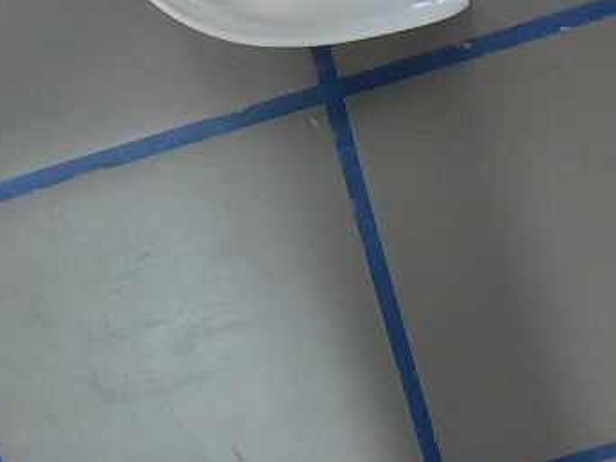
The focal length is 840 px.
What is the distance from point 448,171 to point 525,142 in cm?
4.2

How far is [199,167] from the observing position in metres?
0.439

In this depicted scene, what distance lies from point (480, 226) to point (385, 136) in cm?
7.0

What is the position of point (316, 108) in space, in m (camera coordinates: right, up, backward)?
(0.004, 0.063, -0.436)

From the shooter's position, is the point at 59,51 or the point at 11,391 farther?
the point at 11,391

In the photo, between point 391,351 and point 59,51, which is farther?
point 391,351

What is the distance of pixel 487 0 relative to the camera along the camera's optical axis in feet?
1.411

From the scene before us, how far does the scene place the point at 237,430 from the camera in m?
0.464

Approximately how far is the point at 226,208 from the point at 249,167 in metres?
0.025

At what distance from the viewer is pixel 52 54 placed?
1.402ft

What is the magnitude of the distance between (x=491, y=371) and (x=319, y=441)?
4.06 inches

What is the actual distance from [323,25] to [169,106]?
8.8cm

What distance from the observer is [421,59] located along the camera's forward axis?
434mm

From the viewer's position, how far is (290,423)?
0.465 m

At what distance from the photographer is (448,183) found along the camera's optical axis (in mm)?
445

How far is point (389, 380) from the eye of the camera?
462mm

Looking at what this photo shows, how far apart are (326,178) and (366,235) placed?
0.037 metres

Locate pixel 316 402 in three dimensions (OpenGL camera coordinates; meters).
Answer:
(0.004, -0.095, -0.463)

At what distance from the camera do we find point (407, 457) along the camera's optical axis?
0.470 m

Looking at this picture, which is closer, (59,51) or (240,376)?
(59,51)

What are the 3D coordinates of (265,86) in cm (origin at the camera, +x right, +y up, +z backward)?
(-2.2, 7.4, -43.4)
